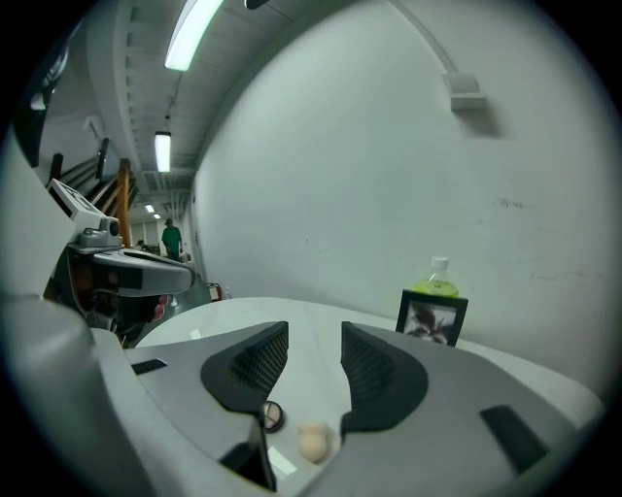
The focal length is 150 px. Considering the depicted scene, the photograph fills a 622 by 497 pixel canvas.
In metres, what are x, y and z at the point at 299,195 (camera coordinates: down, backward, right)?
(-0.208, -0.545, -0.057)

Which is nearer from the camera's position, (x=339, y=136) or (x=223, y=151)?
(x=339, y=136)

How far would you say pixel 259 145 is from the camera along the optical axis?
68.1cm

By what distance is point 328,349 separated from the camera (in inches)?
11.66

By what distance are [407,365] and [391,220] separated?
362 mm

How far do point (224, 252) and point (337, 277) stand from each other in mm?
1252

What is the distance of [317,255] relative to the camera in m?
0.53

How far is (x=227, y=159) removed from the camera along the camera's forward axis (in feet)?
3.30

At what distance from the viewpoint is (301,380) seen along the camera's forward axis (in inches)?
8.76

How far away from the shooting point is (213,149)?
1.30 metres

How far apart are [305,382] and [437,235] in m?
0.42

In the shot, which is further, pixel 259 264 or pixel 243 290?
pixel 243 290

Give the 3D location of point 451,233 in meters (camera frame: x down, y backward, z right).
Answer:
(-0.036, -0.259, 0.308)

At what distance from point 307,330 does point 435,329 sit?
0.30 m

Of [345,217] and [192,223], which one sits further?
[192,223]

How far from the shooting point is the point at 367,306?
421mm

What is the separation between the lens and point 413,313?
0.726ft

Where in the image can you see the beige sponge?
(311,442)
